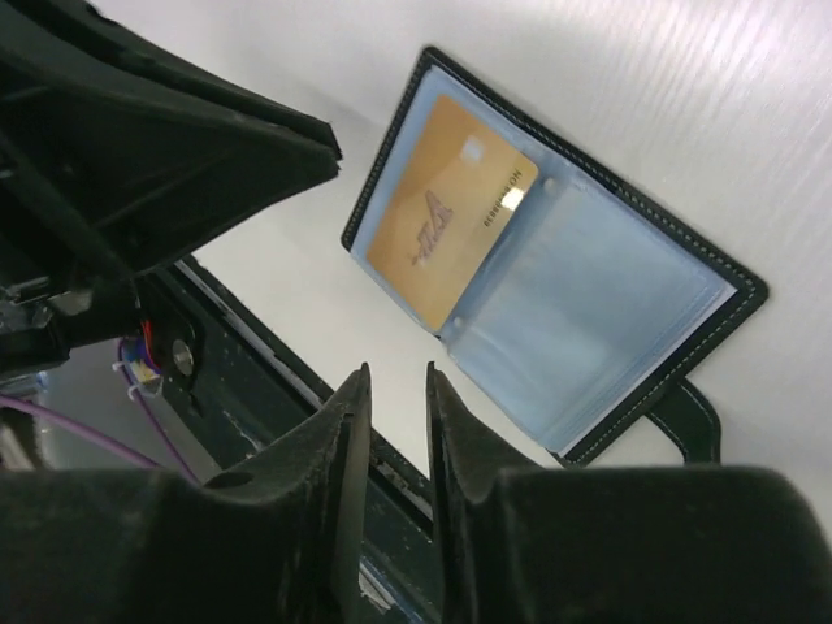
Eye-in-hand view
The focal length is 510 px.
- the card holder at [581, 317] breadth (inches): 4.0
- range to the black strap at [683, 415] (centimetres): 17.7
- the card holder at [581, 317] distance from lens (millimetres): 190
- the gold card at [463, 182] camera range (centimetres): 20.1
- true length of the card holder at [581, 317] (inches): 6.2
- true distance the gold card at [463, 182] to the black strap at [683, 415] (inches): 4.6
